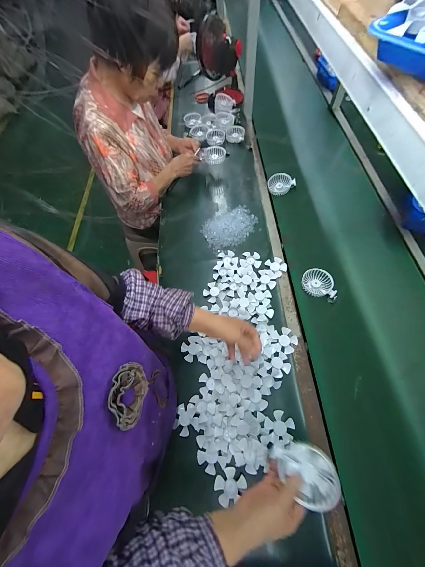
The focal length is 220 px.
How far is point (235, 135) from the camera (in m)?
1.086
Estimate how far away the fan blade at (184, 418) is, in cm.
57.0
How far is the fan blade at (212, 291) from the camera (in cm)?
73.9
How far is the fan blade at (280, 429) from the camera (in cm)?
55.3
